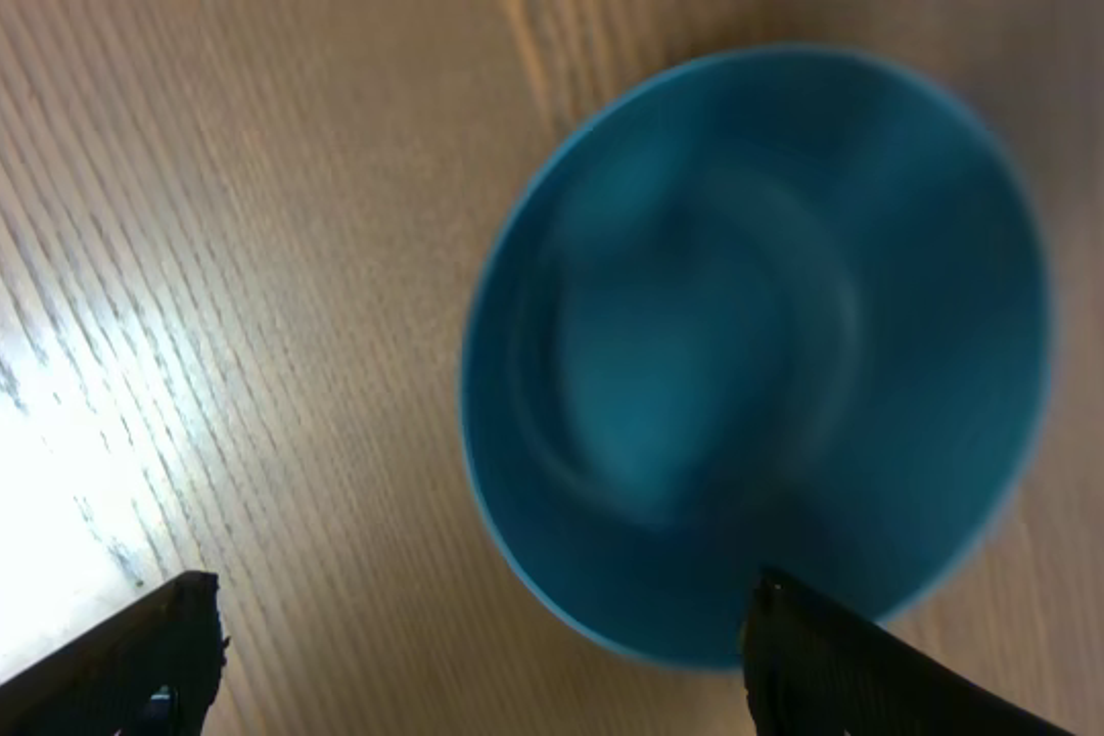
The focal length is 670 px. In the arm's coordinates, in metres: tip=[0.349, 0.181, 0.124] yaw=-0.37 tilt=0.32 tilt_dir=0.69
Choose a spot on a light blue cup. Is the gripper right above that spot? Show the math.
Light blue cup: at (755, 350)
Spot straight below the gripper: (398, 398)
Gap right in the image ≈ 0.129 m
Gap up in the image ≈ 0.017 m
Image right, in the arm's axes = (cos(yaw), sin(yaw)) = (cos(-0.37), sin(-0.37)) = (0.932, -0.362)
Image up, in the arm's axes = (-sin(yaw), cos(yaw)) = (0.362, 0.932)
Move = gap right × image right + gap up × image up = 0.129 × (0.932, -0.362) + 0.017 × (0.362, 0.932) = (0.126, -0.031) m
New position = tip + move = (0.349, 0.181) + (0.126, -0.031) = (0.475, 0.150) m
Length of the move = √(0.126² + (-0.031)²) = 0.130 m
Lined up (within 0.02 m)? 0.130 ≥ 0.02, so no
